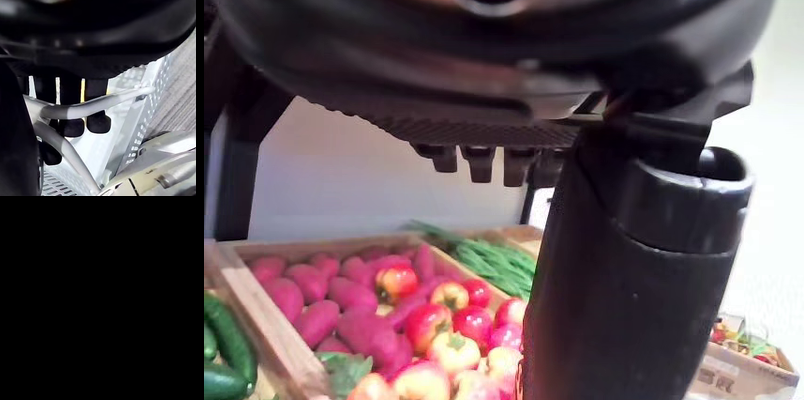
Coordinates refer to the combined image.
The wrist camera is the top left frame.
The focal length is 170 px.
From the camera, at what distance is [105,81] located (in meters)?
0.11

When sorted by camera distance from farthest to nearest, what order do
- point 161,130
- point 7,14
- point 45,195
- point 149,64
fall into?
point 161,130 > point 45,195 > point 149,64 > point 7,14

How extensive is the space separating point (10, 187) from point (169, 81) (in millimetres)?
643

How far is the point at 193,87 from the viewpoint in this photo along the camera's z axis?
0.61 m

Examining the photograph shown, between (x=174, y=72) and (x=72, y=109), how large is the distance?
60.5 cm

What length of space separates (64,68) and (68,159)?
6.3 centimetres

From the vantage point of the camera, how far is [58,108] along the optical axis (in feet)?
0.32

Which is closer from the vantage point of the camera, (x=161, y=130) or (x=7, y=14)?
(x=7, y=14)

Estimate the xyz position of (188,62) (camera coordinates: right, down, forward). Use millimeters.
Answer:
(306, -119, 620)

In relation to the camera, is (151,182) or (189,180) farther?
(189,180)

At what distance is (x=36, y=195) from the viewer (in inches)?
2.99

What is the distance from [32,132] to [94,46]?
4.1cm

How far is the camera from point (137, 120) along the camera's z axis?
0.649 ft

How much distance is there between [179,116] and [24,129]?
2.064 feet

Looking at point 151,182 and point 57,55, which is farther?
point 151,182

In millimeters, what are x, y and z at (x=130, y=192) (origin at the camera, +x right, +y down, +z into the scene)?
(22, 67, 120)

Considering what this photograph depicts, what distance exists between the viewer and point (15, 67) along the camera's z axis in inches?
2.43

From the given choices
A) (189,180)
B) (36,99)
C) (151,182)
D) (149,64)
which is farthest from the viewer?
(149,64)

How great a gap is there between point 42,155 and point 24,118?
4.6 cm

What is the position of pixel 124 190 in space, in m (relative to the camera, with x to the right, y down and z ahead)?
(0.019, 0.067, 0.123)

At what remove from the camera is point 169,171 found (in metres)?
0.12

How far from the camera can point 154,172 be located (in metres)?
0.13

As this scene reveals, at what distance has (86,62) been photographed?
6.3 centimetres
